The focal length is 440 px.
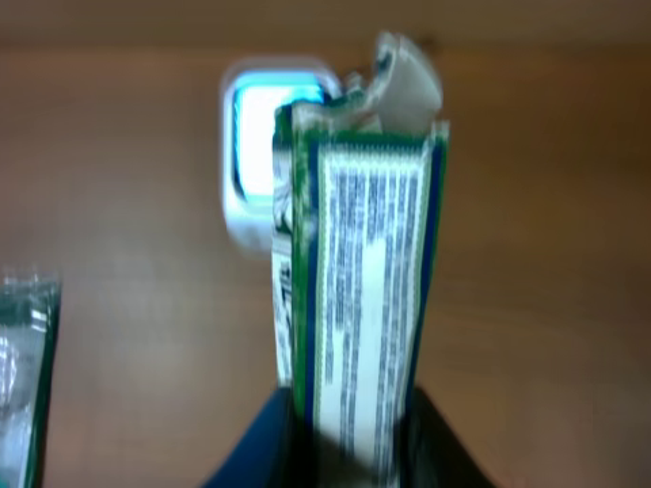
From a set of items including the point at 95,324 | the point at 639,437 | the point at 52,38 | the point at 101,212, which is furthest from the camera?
the point at 52,38

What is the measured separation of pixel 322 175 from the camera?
0.226 feet

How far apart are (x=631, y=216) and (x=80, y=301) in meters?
0.46

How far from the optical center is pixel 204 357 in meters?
0.36

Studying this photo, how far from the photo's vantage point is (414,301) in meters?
0.07

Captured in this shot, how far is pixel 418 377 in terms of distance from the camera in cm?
33.1

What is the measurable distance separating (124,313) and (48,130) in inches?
8.04

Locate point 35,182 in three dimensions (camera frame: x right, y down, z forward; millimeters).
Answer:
(-271, -58, 427)

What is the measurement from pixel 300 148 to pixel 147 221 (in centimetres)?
36.3

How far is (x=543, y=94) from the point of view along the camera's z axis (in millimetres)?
371

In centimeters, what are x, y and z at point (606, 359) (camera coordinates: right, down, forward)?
(21.0, 8.6, 31.3)

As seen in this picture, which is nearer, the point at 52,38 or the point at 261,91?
the point at 261,91

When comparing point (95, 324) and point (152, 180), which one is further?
point (152, 180)

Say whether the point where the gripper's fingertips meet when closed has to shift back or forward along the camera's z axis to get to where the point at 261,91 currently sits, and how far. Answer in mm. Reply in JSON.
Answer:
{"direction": "forward", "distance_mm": 217}

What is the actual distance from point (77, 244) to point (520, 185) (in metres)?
0.39

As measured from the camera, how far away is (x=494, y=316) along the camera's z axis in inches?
13.11

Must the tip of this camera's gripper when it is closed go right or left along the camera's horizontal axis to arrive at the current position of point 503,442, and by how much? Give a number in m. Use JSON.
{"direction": "right", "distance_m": 0.124}

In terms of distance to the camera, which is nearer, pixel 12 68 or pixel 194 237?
pixel 194 237

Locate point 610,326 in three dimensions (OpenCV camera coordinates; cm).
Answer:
(21.6, 6.2, 31.8)

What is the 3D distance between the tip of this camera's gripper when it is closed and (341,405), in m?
0.02

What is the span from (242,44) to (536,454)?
0.43 meters

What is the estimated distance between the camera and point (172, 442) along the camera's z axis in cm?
34.8

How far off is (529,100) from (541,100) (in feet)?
0.03

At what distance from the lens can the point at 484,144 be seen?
368mm

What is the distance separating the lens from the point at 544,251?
33.9cm

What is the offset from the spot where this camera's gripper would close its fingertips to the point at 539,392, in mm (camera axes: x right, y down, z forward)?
(153, 75, 220)

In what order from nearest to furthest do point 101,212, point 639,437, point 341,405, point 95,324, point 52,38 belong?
point 341,405 → point 639,437 → point 95,324 → point 101,212 → point 52,38
